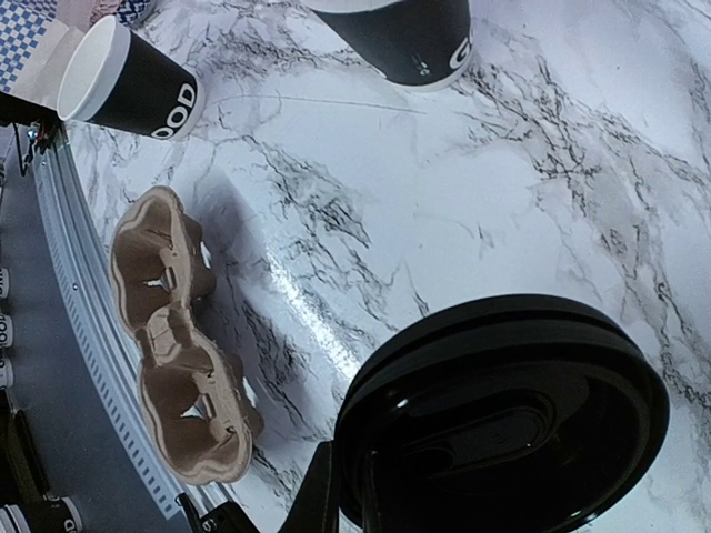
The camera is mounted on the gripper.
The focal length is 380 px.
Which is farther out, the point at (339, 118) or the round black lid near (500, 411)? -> the point at (339, 118)
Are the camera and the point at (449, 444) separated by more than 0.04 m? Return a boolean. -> true
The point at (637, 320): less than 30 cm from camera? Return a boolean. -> true
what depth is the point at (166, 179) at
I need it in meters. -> about 0.31 m
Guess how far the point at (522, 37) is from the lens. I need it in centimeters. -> about 19 cm
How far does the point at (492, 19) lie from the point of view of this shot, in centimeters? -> about 20 cm
